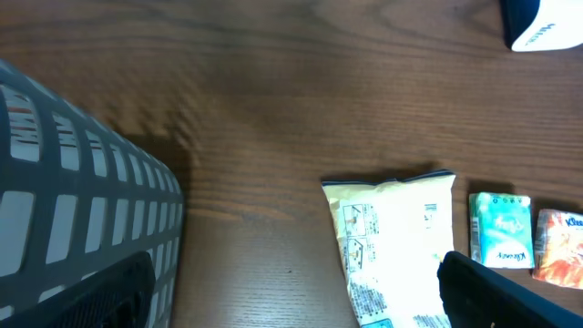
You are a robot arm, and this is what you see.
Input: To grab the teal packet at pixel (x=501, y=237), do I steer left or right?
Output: Right
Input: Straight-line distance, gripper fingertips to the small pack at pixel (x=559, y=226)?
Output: 33.5 cm
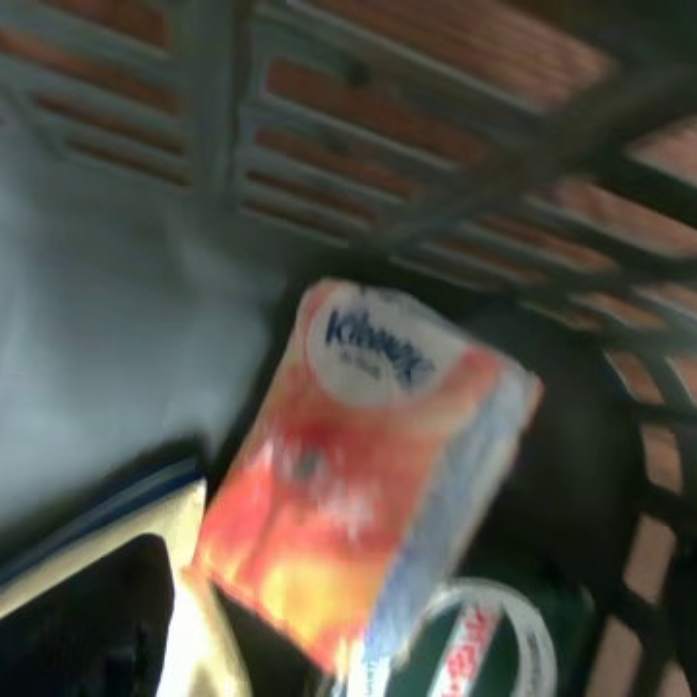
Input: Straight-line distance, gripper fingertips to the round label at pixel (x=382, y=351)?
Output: 5.1 cm
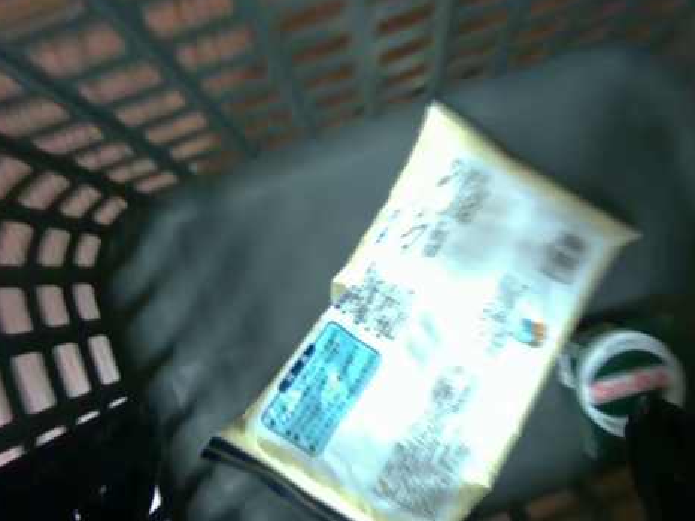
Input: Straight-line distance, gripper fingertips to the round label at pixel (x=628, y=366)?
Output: 21.1 cm
